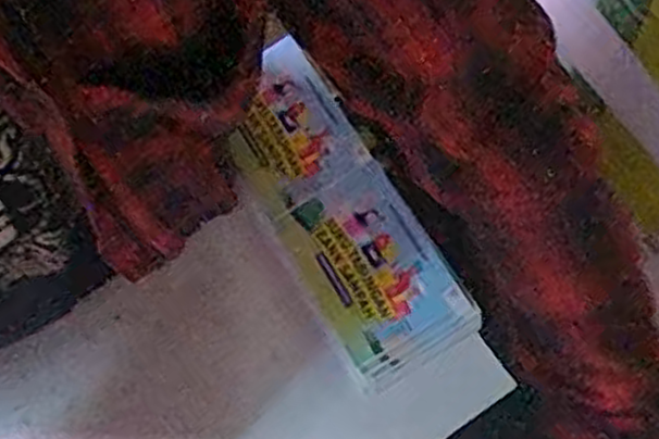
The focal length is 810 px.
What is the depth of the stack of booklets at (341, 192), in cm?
71.1
